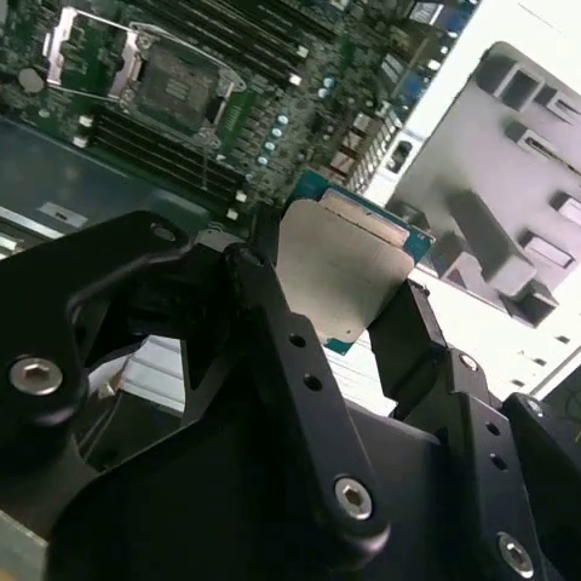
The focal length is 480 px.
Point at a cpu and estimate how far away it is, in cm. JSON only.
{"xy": [343, 260], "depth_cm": 14.8}
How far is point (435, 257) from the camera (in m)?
0.499
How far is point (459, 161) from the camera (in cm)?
45.1
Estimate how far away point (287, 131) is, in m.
0.430
